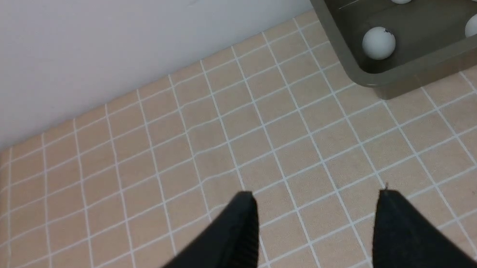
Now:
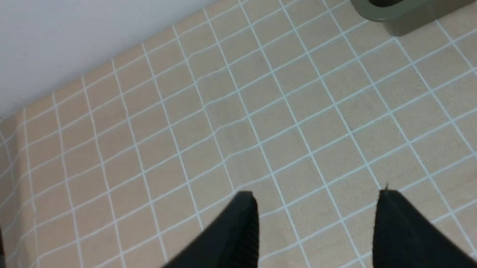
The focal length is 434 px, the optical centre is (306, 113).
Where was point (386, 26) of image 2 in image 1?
[375, 90]
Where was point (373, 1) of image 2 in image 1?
[363, 66]
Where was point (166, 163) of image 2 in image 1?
[151, 211]
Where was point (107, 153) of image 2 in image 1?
[91, 198]
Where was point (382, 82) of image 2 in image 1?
[369, 142]
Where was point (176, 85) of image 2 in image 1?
[167, 133]
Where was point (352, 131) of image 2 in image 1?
[339, 189]
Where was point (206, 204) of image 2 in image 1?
hidden
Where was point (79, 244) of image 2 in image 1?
out of view
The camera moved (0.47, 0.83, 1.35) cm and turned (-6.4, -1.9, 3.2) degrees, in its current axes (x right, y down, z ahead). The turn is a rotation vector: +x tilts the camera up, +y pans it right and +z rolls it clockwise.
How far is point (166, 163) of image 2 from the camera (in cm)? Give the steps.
In image 1: (151, 211)
Lens distortion: small
Corrected for the turn = (151, 211) rotated by (6.4, 1.9, -3.2) degrees = (174, 168)
Parallax in x = 174 − 166 = 8 px, too small to triangulate
Estimated depth ≈ 51.2 cm
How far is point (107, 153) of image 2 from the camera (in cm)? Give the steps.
In image 1: (91, 198)
Lens distortion: small
Corrected for the turn = (91, 198) rotated by (6.4, 1.9, -3.2) degrees = (116, 159)
Parallax in x = 116 − 107 = 9 px, too small to triangulate
Estimated depth ≈ 53.9 cm
